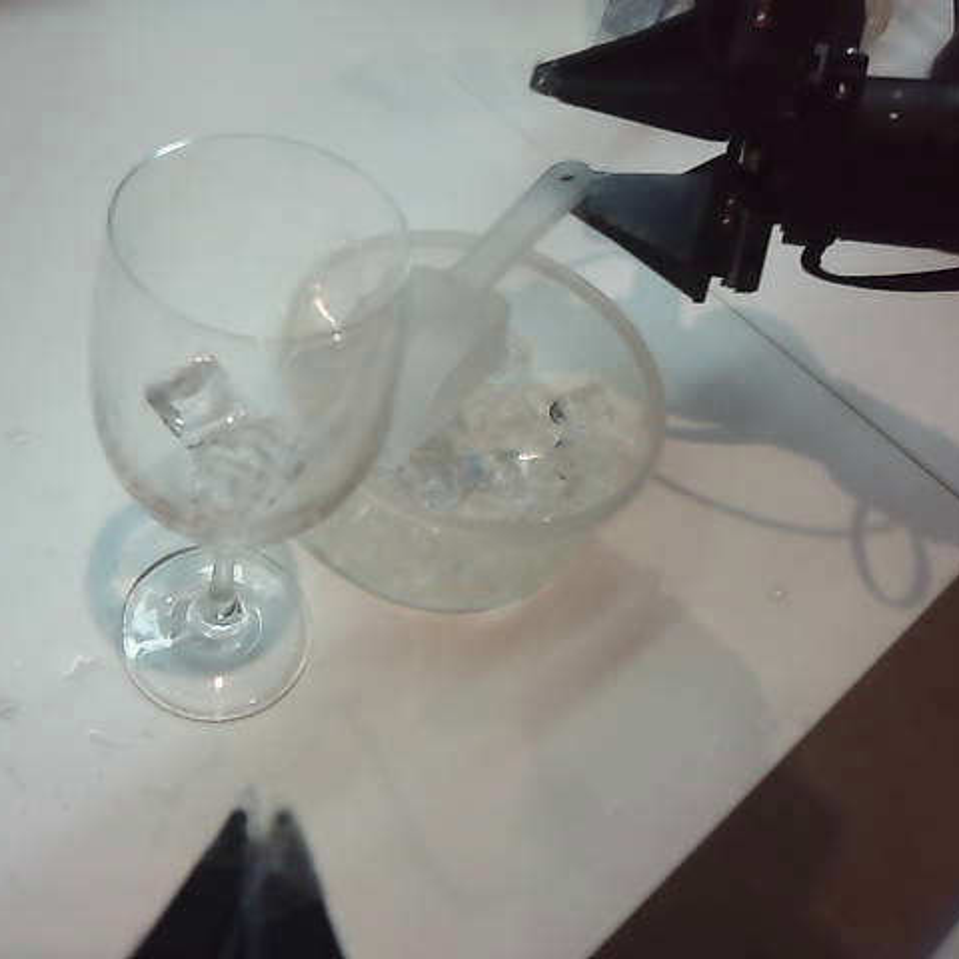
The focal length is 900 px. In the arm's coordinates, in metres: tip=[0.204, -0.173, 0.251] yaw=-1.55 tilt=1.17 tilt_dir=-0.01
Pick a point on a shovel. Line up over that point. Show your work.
Shovel: pixel (458, 318)
Where the gripper would land: below the picture
Error right in the picture ~ 0.069 m
Error up in the picture ~ 0.269 m
Picture right, in the arm's axes = (cos(yaw), sin(yaw)) = (cos(-1.55), sin(-1.55)) = (0.021, -1.000)
Picture up, in the arm's axes = (-sin(yaw), cos(yaw)) = (1.000, 0.021)
Move = error right * picture right + error up * picture up = 0.069 * (0.021, -1.000) + 0.269 * (1.000, 0.021) = (0.270, -0.063) m
New position = tip + move = (0.204, -0.173) + (0.270, -0.063) = (0.474, -0.236) m
Length of the move = sqrt(0.270**2 + (-0.063)**2) = 0.277 m
Already lined up (within 0.02 m)? 0.277 >= 0.02, so no
